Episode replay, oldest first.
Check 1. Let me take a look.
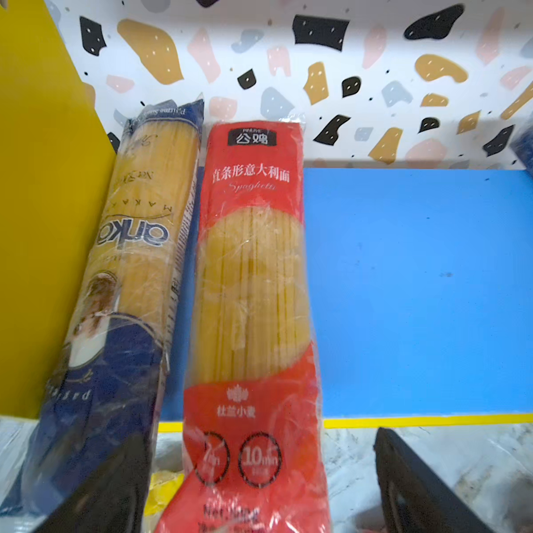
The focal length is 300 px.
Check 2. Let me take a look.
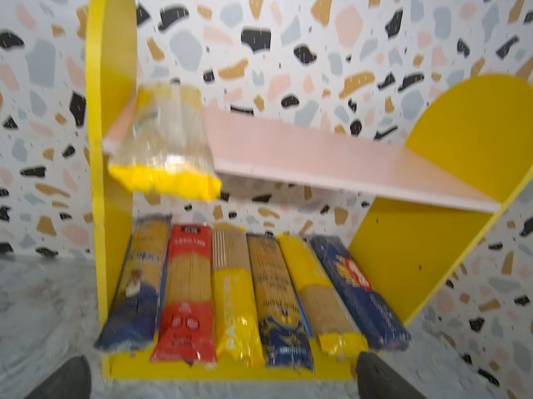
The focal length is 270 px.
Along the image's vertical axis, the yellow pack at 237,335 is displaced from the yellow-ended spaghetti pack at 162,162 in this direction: down.
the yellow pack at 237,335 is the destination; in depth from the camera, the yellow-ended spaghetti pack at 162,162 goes farther
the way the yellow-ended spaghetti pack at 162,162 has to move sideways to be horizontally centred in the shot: right.
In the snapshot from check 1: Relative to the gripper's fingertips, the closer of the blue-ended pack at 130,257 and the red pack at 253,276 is the red pack.
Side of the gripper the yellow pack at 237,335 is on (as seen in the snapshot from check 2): right
